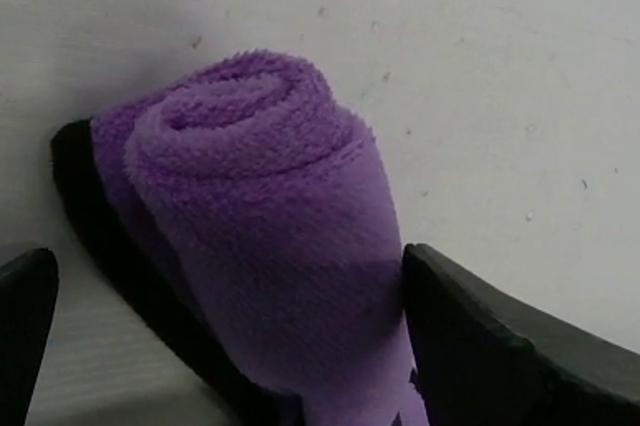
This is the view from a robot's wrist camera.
The photo places the purple cloth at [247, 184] at a depth of 0.116m.
The TCP must translate sideways to align with the purple cloth, by 0.005m to the right.
